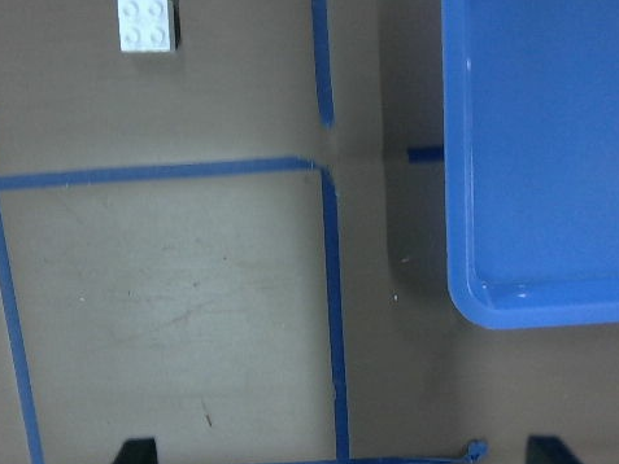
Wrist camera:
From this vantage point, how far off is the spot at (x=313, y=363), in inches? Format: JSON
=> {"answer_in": 18.0}
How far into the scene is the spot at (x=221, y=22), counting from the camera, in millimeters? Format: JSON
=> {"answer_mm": 400}
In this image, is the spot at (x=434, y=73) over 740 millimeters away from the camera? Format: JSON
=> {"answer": false}
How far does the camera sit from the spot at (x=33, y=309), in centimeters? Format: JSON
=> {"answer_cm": 44.6}
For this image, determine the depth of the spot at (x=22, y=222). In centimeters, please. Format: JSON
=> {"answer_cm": 43.0}
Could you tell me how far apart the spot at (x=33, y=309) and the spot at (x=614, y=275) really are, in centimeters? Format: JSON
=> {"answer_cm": 42.8}
